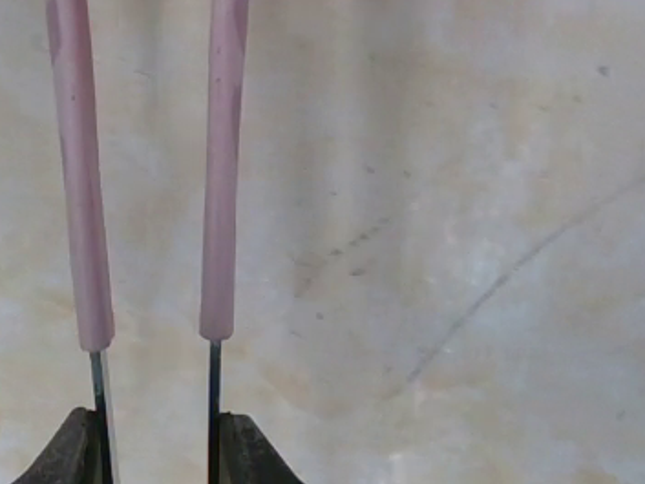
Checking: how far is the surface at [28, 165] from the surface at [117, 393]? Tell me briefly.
I get 6.9 cm.

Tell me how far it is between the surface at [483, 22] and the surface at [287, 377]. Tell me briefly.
Around 10.5 cm, point to point.

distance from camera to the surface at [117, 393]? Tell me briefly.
I'd say 21.9 cm.

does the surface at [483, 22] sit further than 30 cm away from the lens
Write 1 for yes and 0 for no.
0

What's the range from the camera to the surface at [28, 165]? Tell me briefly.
Its depth is about 20.5 cm.

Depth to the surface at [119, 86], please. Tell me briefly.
Approximately 20.4 cm.

